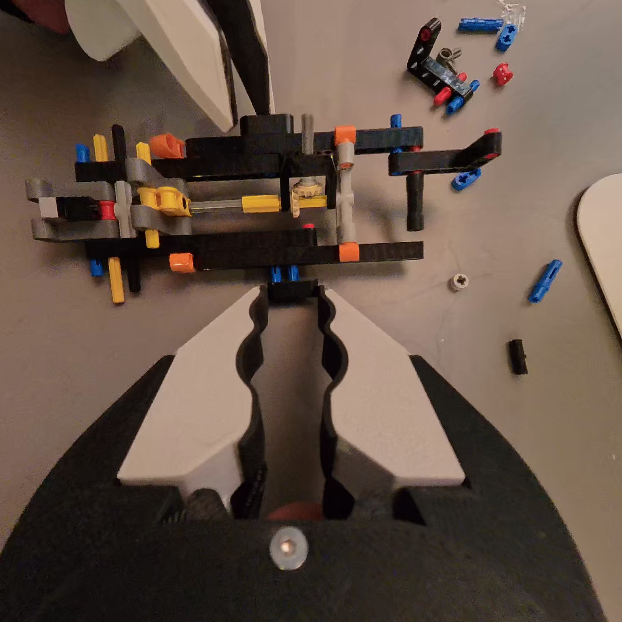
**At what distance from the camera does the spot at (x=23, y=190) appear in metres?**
around 0.156 m

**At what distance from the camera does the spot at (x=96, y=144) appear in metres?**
around 0.147 m

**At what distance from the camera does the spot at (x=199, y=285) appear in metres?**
around 0.153 m

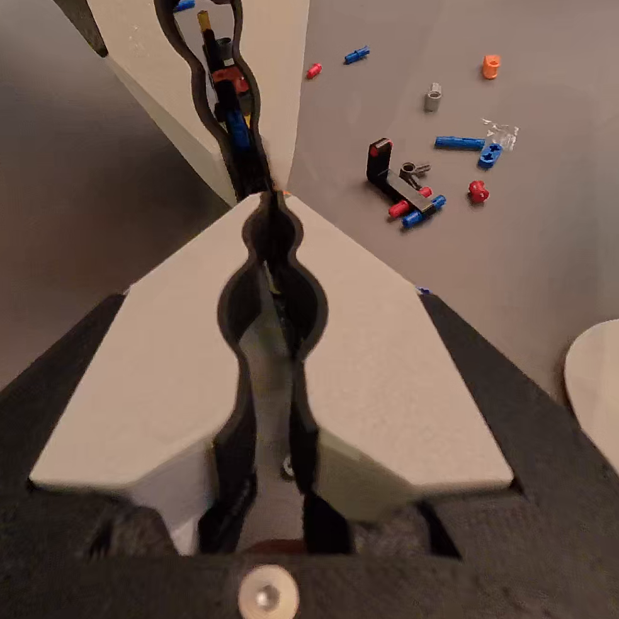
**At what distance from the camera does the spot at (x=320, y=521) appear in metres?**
around 0.175 m

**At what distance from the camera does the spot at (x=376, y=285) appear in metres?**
around 0.099 m

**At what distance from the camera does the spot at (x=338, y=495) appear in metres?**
around 0.077 m

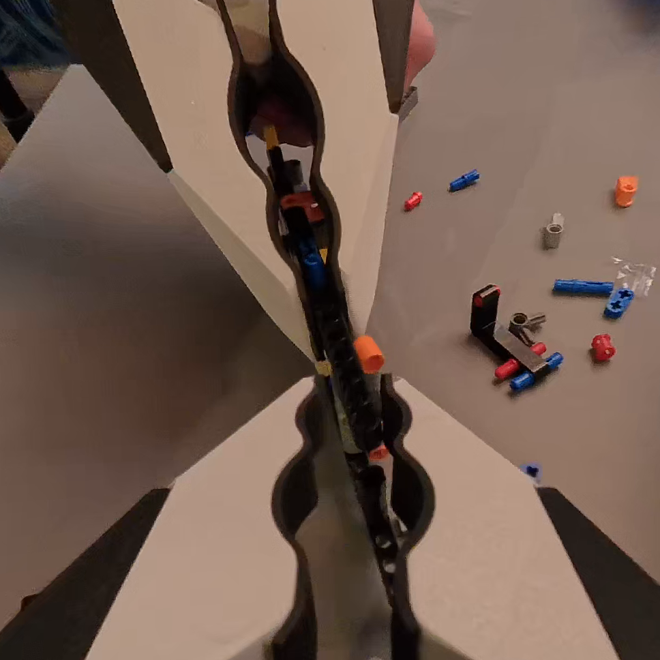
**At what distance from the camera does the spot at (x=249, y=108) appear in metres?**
around 0.207 m

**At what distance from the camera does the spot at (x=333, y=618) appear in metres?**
around 0.163 m

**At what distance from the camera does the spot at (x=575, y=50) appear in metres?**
around 0.389 m

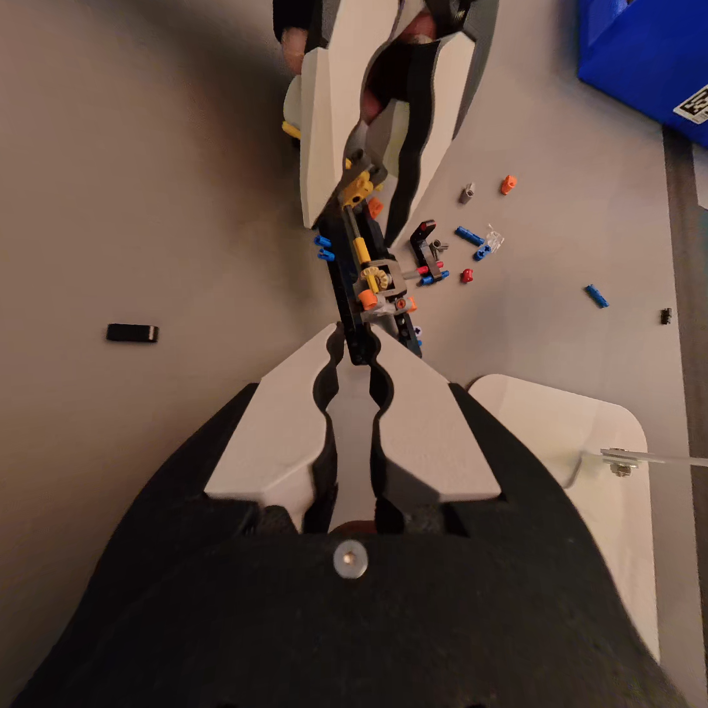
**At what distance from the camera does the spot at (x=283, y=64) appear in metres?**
around 0.226 m

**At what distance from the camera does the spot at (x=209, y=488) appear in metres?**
around 0.064 m

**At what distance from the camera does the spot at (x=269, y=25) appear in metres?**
around 0.229 m

